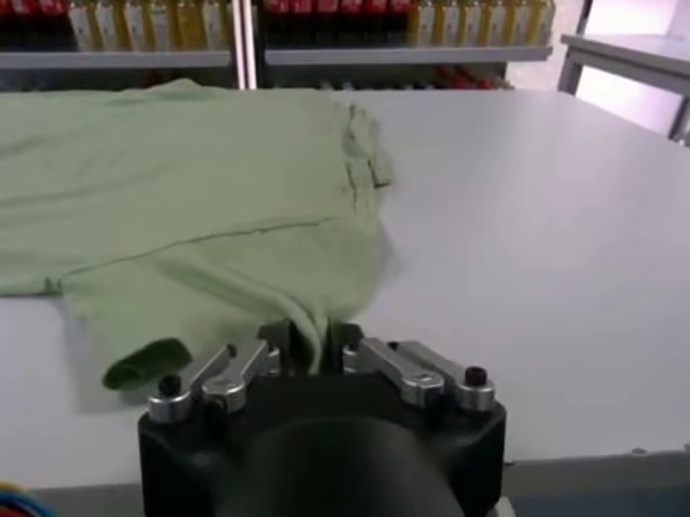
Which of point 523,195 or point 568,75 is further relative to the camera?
point 568,75

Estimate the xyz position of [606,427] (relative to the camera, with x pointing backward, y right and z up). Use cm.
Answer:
(-20.7, 11.4, -7.4)

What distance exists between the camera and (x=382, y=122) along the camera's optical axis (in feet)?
1.82

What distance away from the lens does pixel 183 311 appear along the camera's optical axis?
25.4 cm

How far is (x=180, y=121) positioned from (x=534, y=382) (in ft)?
1.49

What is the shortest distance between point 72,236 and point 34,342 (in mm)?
102

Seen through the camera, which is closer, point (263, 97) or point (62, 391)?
point (62, 391)

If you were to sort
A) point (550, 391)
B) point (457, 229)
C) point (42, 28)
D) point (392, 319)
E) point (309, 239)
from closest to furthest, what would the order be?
point (550, 391), point (392, 319), point (309, 239), point (457, 229), point (42, 28)

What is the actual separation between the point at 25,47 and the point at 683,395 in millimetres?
1637

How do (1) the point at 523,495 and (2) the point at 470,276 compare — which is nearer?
(1) the point at 523,495

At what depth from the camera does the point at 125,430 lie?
208 mm

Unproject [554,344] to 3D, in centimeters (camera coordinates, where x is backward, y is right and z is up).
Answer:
(-25.0, 11.0, -4.6)

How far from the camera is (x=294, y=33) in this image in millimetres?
1372

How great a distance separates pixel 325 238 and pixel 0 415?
19.1 centimetres

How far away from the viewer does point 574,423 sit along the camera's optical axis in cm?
20.8

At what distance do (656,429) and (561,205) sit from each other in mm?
227

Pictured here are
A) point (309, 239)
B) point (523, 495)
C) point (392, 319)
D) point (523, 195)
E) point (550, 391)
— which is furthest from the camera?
point (523, 195)

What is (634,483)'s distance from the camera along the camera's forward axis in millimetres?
201

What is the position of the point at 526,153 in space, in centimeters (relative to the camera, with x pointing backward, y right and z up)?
(-49.5, 18.9, 10.9)

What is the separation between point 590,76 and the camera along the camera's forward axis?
2095mm

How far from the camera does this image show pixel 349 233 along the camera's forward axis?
1.010ft

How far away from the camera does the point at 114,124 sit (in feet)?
1.65

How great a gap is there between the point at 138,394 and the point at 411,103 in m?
0.52
